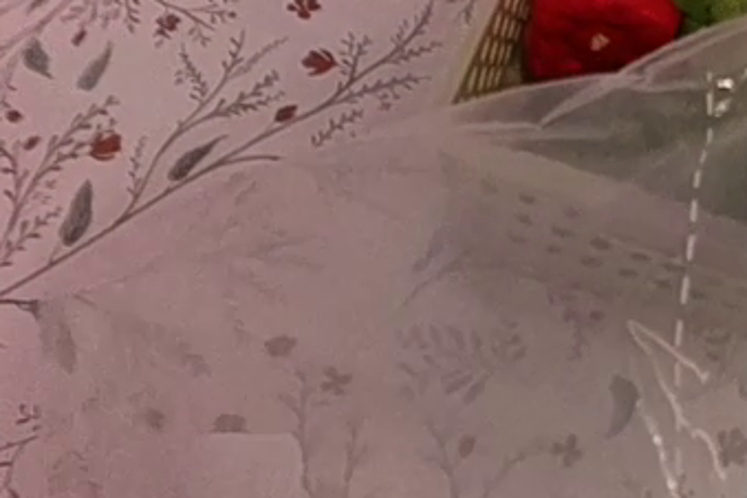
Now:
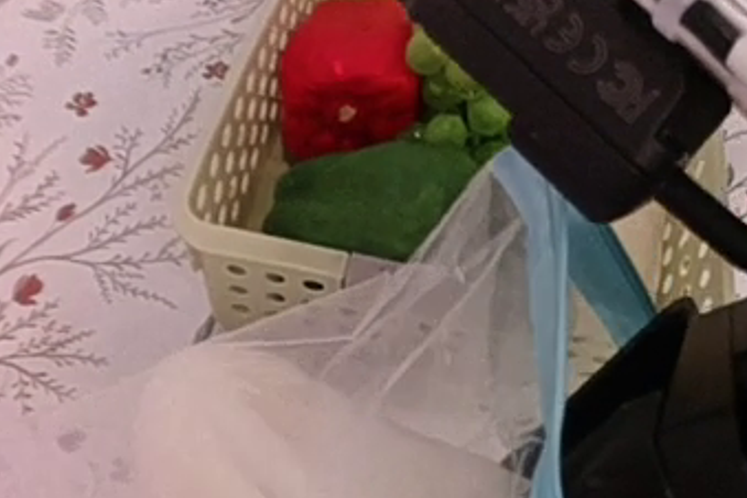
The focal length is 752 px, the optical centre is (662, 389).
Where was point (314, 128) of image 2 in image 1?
[562, 53]
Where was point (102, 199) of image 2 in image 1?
[326, 103]
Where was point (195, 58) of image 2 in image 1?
out of view
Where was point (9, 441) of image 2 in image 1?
[211, 341]
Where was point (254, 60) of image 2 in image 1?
out of view
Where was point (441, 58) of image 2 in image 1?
out of view
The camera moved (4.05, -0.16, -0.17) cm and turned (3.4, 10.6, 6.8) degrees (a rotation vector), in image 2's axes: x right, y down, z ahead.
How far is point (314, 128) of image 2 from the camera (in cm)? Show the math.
In image 1: (562, 53)
Lens distortion: too large to triangulate
Depth by eye ~ 29.8 cm
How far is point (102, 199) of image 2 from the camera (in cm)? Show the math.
In image 1: (326, 103)
Lens distortion: too large to triangulate
Depth by eye ~ 27.0 cm
